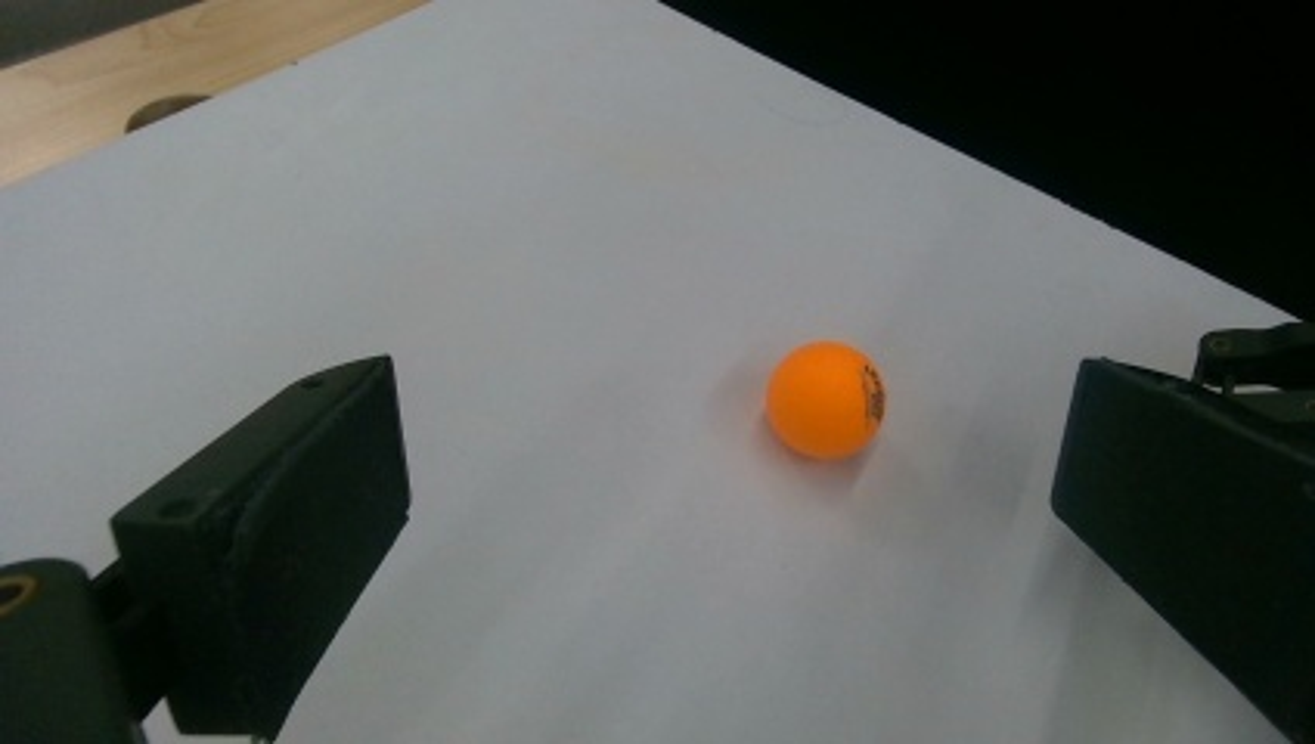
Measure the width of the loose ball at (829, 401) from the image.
roughly 38 mm
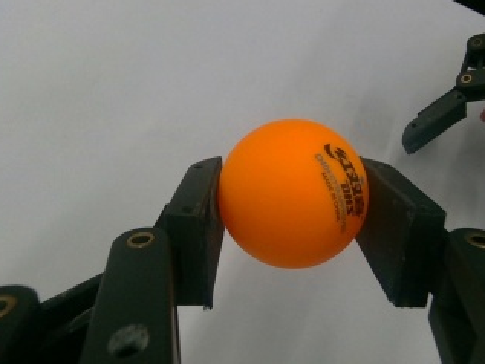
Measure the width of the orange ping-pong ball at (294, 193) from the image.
roughly 40 mm
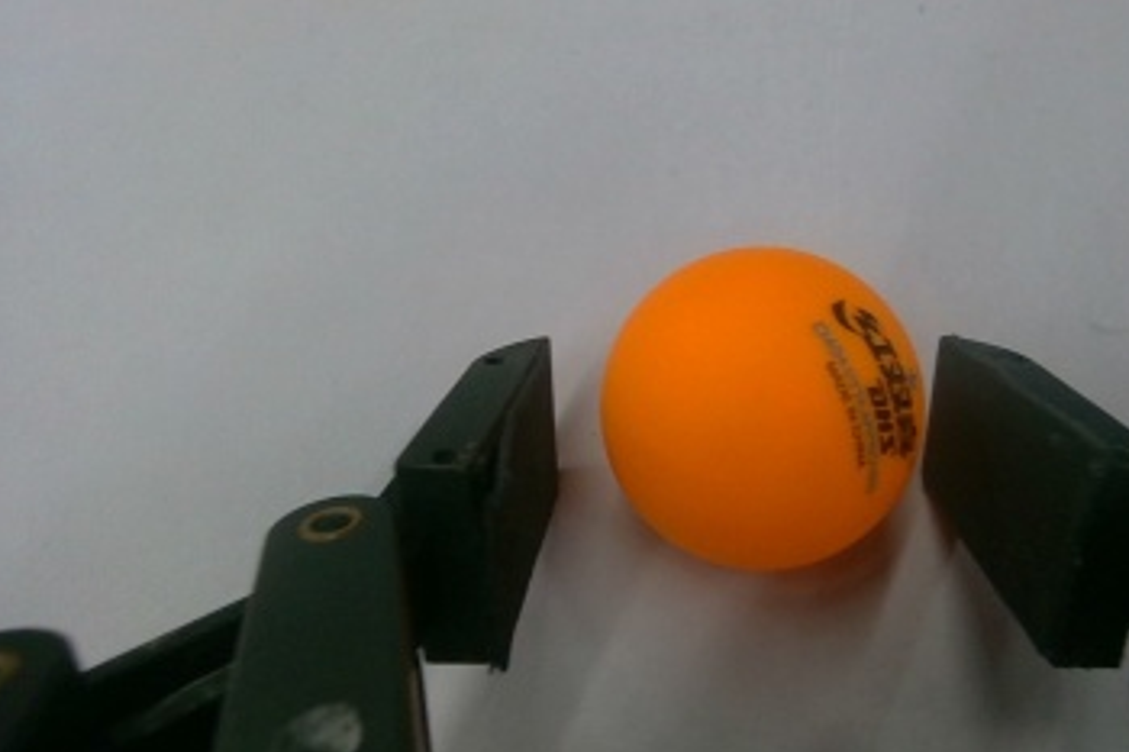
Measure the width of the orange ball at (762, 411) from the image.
roughly 36 mm
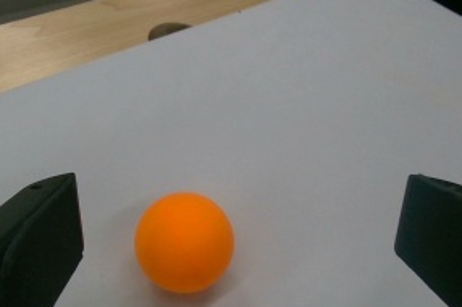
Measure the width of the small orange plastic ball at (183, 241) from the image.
roughly 39 mm
